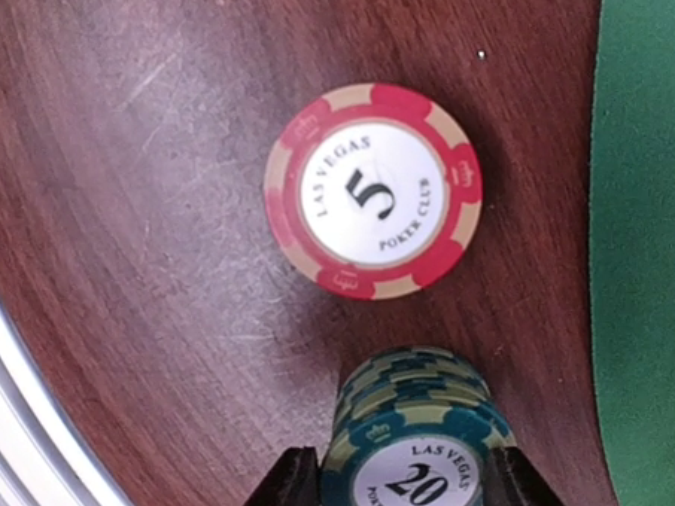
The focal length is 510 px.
Which way should you move, and how far in each direction, so you point directly at the red-white chip @ column 373, row 174? (Unit: inches) Tell me briefly. Go 0.2 inches to the left and 2.2 inches up.
From the camera, how far is the red-white chip @ column 373, row 174? (Unit: inches) Tell me briefly. About 3.5 inches from the camera.
